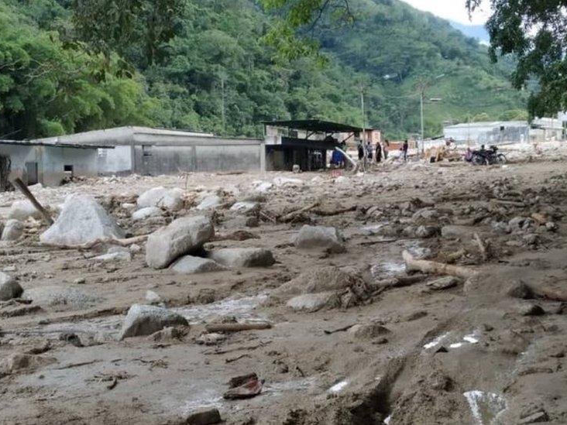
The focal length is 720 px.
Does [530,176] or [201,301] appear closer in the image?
[201,301]

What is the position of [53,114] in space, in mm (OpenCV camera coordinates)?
(-13103, -5573, 41370)

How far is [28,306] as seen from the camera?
19.4 ft

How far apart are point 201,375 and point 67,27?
5.66 metres

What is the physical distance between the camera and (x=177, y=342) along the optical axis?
183 inches

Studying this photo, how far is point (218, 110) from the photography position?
5962 centimetres

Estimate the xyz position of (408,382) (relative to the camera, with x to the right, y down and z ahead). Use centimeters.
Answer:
(65, 87, 367)

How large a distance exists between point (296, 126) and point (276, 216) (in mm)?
25567

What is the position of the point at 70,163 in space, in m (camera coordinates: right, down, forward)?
(-9.43, -2.16, 32.02)

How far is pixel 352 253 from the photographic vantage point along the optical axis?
8.24 metres

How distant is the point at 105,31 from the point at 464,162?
31487mm

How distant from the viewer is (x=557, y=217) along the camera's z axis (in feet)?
32.5

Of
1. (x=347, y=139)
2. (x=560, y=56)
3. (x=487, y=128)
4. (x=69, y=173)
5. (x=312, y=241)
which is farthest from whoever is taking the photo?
(x=487, y=128)

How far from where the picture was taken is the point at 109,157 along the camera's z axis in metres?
35.2

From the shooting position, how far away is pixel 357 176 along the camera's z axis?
88.4ft

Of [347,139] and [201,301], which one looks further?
[347,139]

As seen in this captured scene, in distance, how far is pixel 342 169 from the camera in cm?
3726

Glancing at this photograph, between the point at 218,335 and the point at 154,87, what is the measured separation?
5346 centimetres

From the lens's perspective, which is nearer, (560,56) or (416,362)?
(416,362)

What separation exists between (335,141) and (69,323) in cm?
3434

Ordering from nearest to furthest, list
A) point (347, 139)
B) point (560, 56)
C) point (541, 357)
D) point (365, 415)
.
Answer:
point (365, 415)
point (541, 357)
point (560, 56)
point (347, 139)

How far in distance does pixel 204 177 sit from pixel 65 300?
24.4 meters

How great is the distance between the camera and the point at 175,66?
57478 mm
